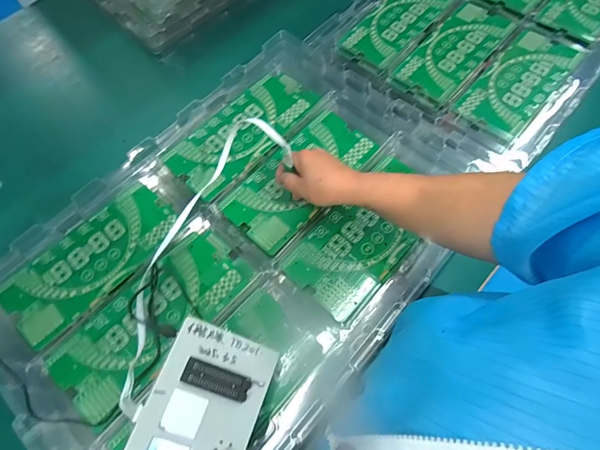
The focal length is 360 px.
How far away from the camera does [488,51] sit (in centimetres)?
65.1

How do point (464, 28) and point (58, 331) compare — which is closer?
point (58, 331)

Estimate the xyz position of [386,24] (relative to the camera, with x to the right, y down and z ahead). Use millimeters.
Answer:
(166, -383, 695)

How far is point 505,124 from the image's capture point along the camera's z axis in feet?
1.937

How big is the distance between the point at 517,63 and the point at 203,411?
28.55 inches

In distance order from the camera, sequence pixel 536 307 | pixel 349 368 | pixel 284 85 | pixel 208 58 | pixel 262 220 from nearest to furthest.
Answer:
pixel 536 307
pixel 349 368
pixel 262 220
pixel 284 85
pixel 208 58

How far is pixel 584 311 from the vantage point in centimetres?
17.1

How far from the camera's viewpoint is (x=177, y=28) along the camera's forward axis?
76.8 cm

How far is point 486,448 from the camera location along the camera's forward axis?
16.5cm

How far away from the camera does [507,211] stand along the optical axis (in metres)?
0.310

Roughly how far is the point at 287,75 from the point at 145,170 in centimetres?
29.9

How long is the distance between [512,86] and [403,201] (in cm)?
40.9

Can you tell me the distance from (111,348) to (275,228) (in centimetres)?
25.5

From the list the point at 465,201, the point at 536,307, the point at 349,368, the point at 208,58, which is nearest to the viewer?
the point at 536,307

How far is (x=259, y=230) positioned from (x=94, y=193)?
0.849 feet

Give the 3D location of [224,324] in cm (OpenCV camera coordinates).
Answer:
(-9.5, 12.6, 46.2)

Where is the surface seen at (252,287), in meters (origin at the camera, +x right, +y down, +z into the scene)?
(-0.064, 0.084, 0.484)

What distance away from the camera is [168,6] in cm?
71.7

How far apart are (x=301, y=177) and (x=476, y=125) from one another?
1.152 ft

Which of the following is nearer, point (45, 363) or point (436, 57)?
point (45, 363)

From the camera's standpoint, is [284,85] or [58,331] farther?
[284,85]

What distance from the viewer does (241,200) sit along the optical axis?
0.531 metres

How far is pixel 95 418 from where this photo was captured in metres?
0.414
